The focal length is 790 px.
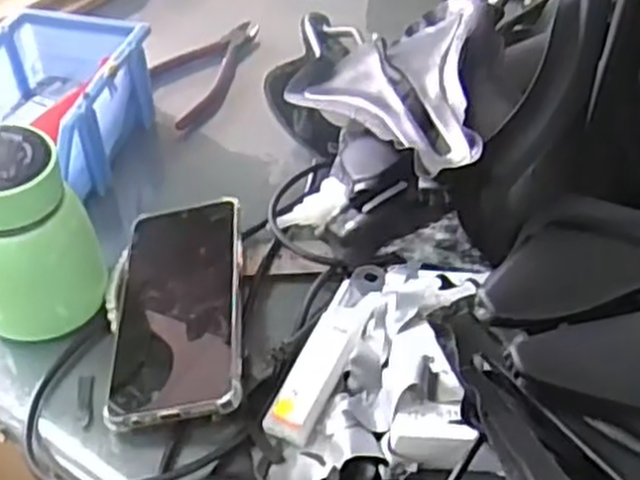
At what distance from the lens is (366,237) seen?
50.3 cm

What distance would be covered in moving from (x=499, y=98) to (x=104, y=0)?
1.588 ft

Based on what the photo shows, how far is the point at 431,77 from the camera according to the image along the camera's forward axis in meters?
0.545

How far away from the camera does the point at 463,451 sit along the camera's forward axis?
40.1 cm

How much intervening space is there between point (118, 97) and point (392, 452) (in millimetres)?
354

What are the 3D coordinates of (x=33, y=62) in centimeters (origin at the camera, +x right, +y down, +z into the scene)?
(-24.6, -15.2, 67.2)

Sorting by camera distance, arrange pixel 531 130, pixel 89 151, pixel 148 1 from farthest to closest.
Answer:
pixel 148 1
pixel 89 151
pixel 531 130

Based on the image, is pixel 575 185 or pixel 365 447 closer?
pixel 365 447

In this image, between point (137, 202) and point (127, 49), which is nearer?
point (127, 49)

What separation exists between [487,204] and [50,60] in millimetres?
413

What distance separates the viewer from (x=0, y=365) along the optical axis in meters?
0.493

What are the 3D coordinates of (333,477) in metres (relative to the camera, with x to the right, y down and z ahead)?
(0.007, 0.124, 0.409)

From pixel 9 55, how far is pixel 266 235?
276 mm

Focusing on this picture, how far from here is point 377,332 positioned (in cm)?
45.5

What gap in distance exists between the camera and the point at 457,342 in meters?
0.413

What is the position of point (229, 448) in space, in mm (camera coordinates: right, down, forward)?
(-50, 115, 432)

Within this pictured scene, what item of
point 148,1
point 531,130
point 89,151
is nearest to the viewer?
point 531,130

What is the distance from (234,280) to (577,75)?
23.7 centimetres

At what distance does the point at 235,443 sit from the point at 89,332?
126 mm

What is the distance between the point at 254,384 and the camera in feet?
1.477

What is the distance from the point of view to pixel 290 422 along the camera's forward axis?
0.435m

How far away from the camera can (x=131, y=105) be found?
0.636m
